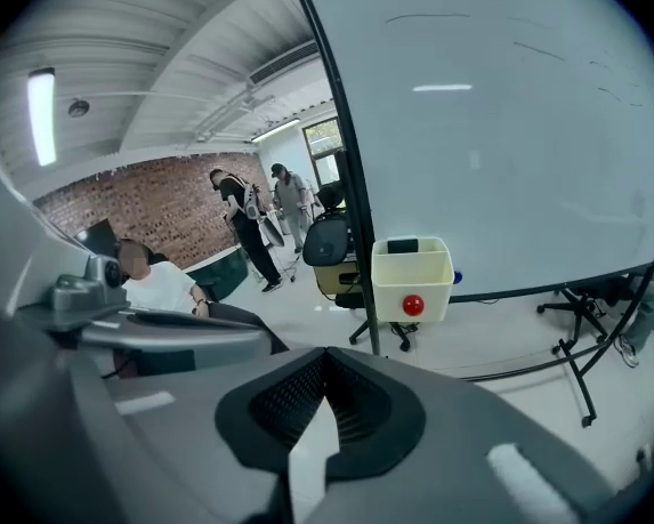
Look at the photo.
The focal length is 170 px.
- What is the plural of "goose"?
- Geese
- Please compute the straight-line distance between the point near column 403, row 246 and pixel column 194, row 290. Use a full sentence.
- A string stretched from the point near column 403, row 246 to pixel column 194, row 290 would measure 129.2 cm.
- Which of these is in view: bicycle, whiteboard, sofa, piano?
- Whiteboard
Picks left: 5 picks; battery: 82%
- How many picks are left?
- 5 picks
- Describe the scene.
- This is an indoor workspace with a white ceiling and a pale, shiny floor. A person in a white top sits on the left, and two people in caps stand further back. A large board on a dark frame fills much of the right side, with a gripper in the foreground.
- Which is nearer in depth, the point near column 403, row 246 or pixel column 336, row 225? Use a full sentence.
- Weighing the point near column 403, row 246 against pixel column 336, row 225 for camera distance, the nearer is the point near column 403, row 246.
- What is the depth separation between pixel column 445, row 274 and pixel column 204, row 156, the farther of the two? Use a full sentence.
- Pixel column 204, row 156 is farther from the camera than pixel column 445, row 274 by 251.5 cm.
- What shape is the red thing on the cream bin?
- Round
